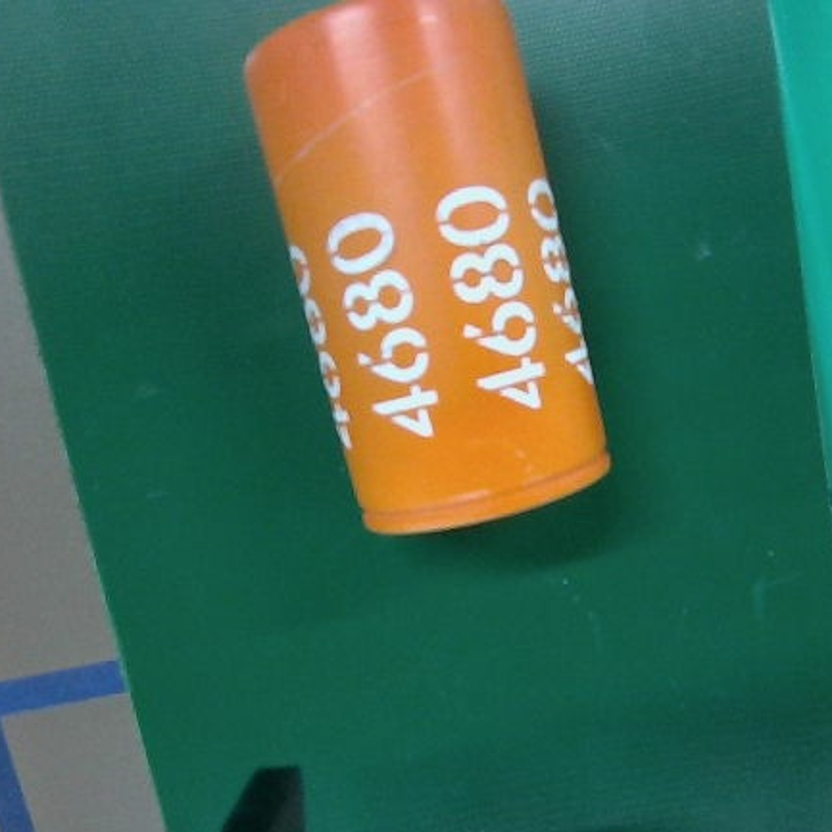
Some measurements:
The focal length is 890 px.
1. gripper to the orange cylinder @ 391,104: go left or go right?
left
